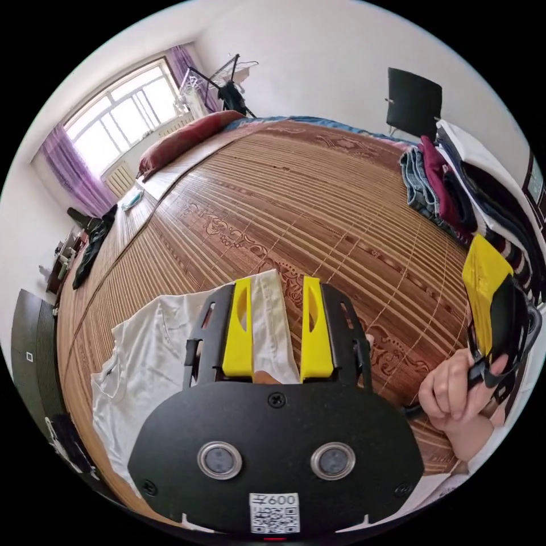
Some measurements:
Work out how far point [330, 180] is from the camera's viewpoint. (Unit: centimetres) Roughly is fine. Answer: 30 centimetres
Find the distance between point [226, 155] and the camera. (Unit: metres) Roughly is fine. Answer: 0.43 metres
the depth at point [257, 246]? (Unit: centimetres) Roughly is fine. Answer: 25 centimetres
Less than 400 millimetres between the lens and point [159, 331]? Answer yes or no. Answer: yes
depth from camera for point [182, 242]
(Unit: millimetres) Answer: 317 millimetres
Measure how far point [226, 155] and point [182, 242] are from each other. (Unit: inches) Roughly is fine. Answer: 14 inches
